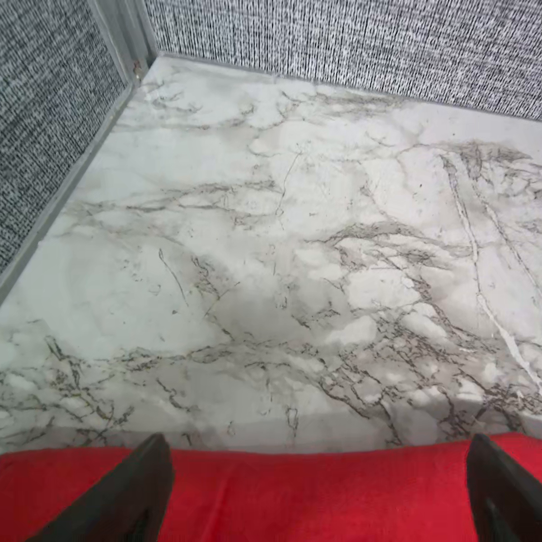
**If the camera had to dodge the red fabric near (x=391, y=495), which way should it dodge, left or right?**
left

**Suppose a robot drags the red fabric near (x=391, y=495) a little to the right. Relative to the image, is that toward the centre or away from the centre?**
away from the centre

